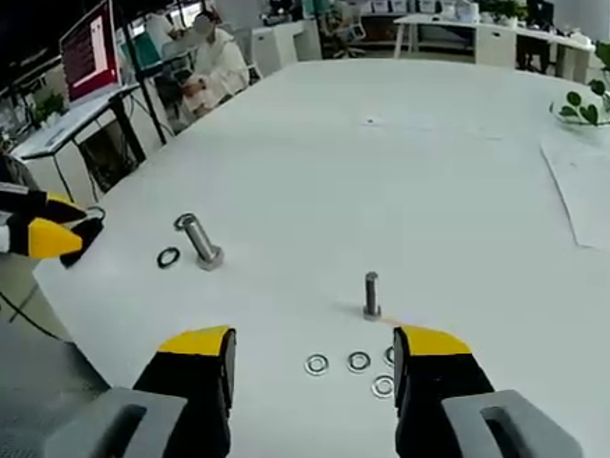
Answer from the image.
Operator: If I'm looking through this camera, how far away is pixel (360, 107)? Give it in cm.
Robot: ~60.9 cm
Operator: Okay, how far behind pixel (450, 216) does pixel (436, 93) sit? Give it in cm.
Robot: ~28.9 cm
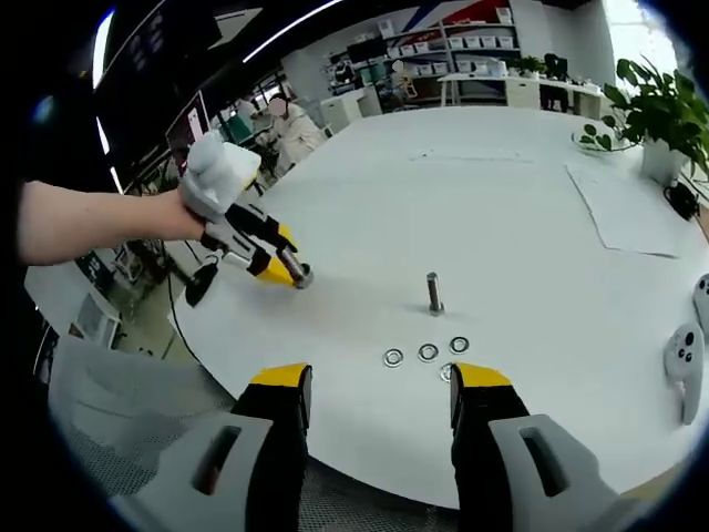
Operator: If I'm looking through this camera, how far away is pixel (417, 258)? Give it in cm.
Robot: ~30.2 cm
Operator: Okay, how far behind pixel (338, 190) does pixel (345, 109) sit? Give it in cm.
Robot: ~254.5 cm
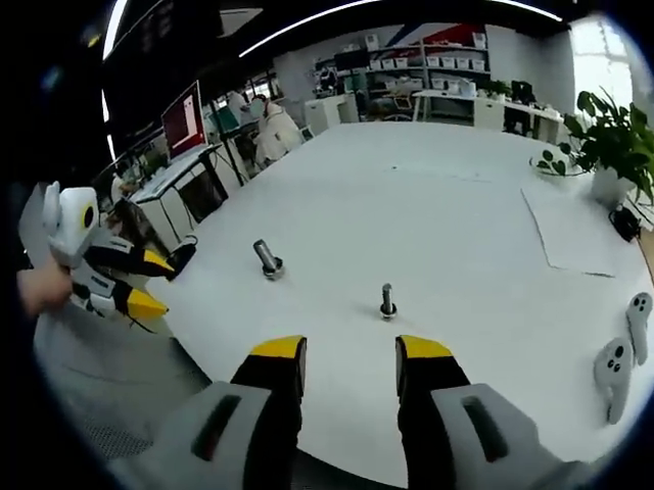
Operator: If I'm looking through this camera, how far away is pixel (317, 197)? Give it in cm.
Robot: ~49.5 cm
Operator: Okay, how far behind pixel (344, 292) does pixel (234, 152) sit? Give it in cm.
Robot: ~200.2 cm
